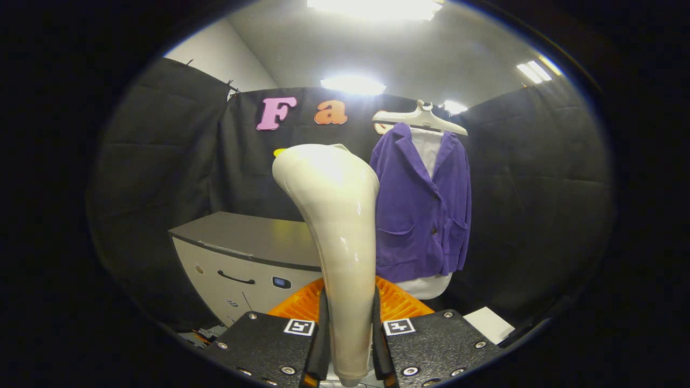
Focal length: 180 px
**Estimate how far from the lens the garment steamer seen at column 337, row 226 is.**
Approx. 4.5 inches

**Looking at this photo, what's the depth of the spot at column 322, row 123?**
Approx. 43.2 inches

**How far away does the spot at column 491, row 178 sit from the point where this was shot?**
Approx. 30.0 inches

**Looking at this photo, what's the depth of the purple jacket seen at column 426, row 209?**
Approx. 20.7 inches

**Is the spot at column 357, row 156 more remote from the camera than the spot at column 425, row 92?**
No

